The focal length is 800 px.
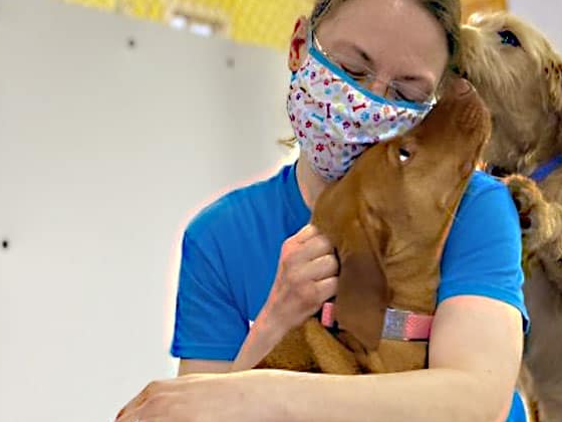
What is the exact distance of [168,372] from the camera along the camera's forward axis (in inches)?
137

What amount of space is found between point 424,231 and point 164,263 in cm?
227

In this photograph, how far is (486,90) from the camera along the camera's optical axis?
2116mm

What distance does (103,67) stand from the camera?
3.12 m

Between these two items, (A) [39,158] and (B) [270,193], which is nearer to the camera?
(B) [270,193]

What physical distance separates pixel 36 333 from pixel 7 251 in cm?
30

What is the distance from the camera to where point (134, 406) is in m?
1.11

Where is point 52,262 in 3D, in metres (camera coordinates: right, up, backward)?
(-0.79, -0.18, -2.88)

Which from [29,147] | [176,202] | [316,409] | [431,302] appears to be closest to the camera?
[316,409]

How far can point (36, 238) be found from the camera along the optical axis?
282cm

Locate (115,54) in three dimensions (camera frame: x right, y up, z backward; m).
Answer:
(-0.64, 0.61, -3.17)

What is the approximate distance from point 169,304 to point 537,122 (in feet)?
6.01

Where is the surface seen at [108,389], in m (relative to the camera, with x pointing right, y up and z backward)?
(-0.66, -0.68, -3.15)

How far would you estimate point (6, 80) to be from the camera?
2.74 meters

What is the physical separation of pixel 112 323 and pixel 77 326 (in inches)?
7.5

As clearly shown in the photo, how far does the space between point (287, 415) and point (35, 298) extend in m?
1.96

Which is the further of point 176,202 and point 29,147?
point 176,202

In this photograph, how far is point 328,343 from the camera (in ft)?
4.03

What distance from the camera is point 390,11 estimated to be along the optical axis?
4.11ft

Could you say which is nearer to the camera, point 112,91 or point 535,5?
point 112,91

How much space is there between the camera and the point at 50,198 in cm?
288

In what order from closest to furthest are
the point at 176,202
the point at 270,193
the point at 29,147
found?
1. the point at 270,193
2. the point at 29,147
3. the point at 176,202

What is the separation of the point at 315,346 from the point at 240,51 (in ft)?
9.19
